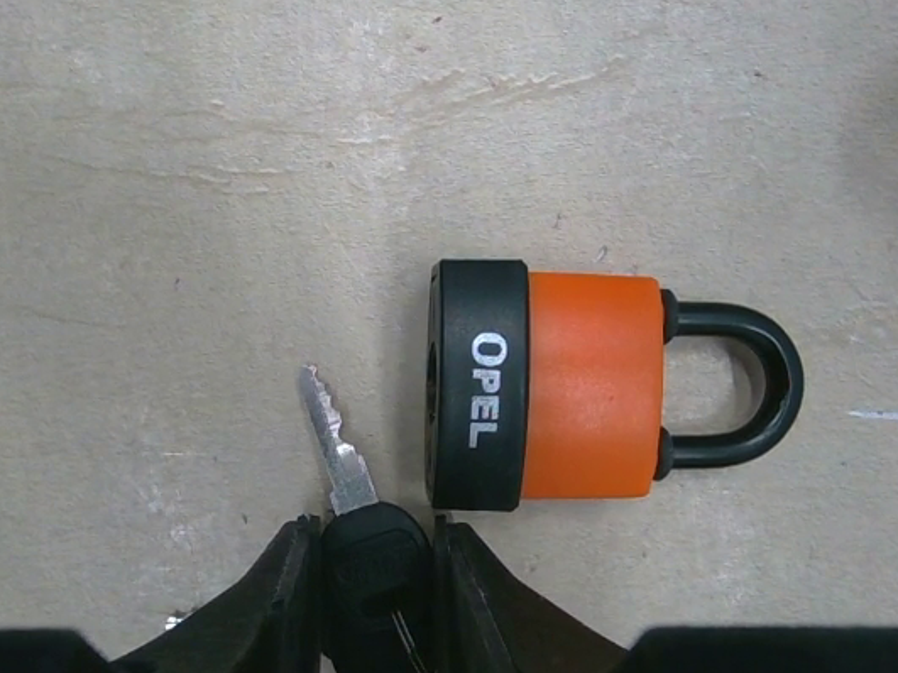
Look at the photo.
Compared to 25 mm, is the orange padlock wider?
=> Yes
The orange padlock — depth in millimeters?
=> It's roughly 130 mm from the lens.
Let me check the distance from the orange padlock seen at (545, 430) to the thin silver key seen at (345, 467). I need it in millimeters.
=> approx 43 mm
